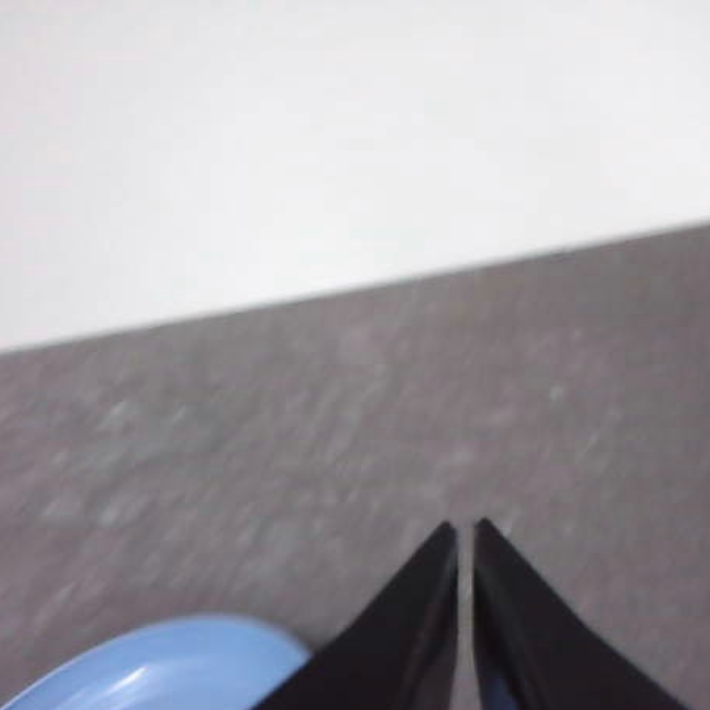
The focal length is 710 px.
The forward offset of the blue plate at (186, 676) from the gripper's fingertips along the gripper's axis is 16.6 cm.
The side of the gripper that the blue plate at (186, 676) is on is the left.
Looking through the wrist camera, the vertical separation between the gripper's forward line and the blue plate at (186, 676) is 19.1 cm down.
